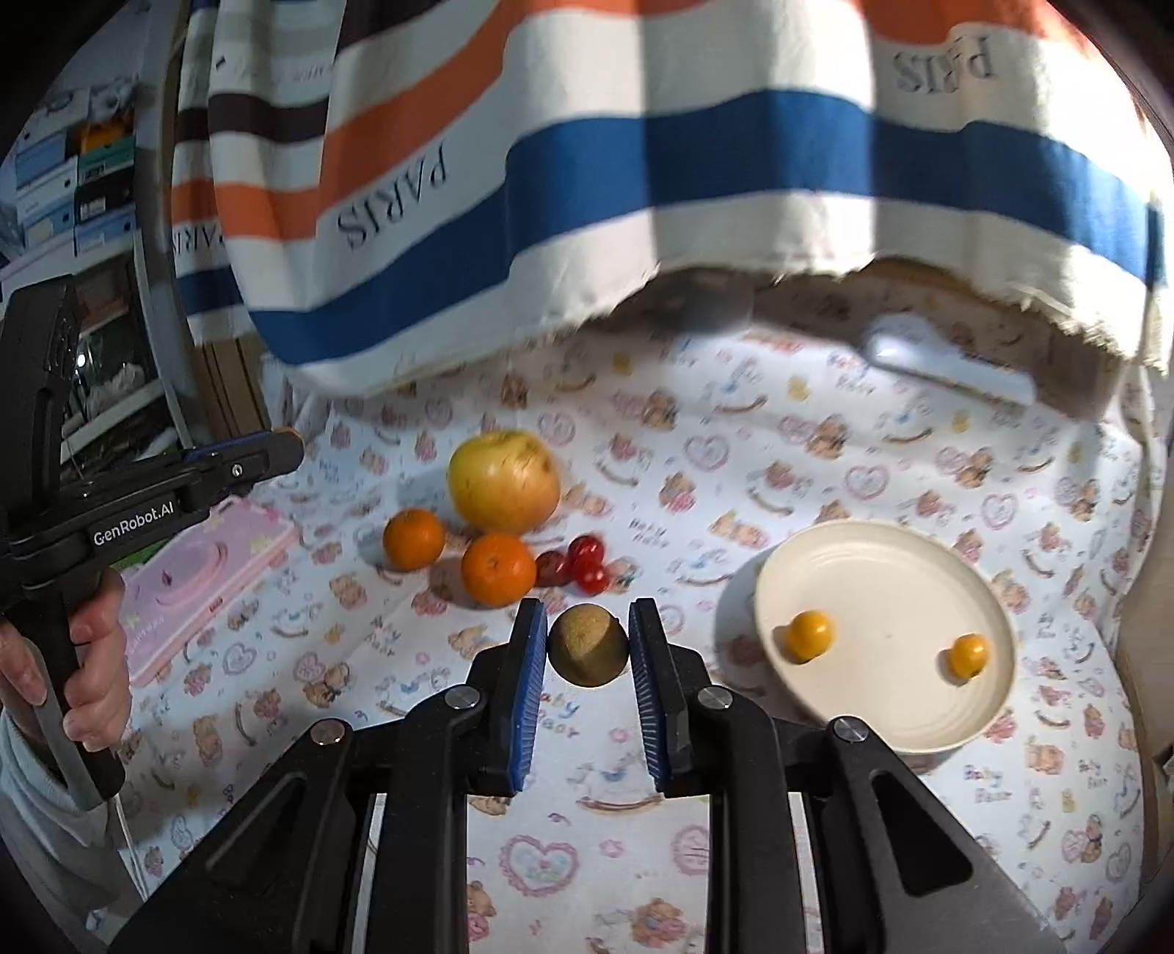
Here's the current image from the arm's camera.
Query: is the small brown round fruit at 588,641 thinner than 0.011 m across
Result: No.
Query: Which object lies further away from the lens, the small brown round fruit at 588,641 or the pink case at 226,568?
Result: The pink case.
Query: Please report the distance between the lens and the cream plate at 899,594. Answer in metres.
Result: 0.258 m.
